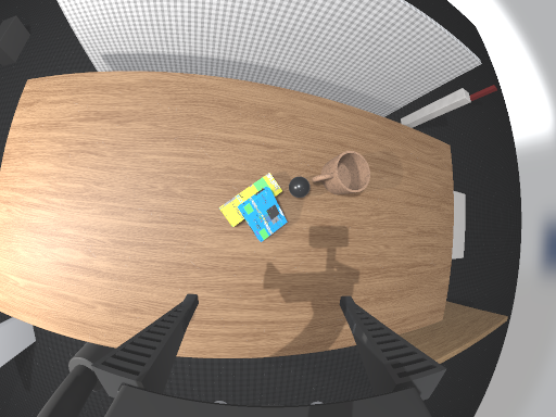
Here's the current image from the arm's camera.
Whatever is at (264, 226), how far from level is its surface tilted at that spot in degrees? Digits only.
25
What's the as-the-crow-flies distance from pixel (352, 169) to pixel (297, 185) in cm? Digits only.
14.2
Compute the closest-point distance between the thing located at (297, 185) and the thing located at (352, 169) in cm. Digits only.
0.7
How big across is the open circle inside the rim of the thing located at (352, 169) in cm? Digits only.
7.1
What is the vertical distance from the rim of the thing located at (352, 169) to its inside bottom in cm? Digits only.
6.0
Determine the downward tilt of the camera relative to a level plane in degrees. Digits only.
74
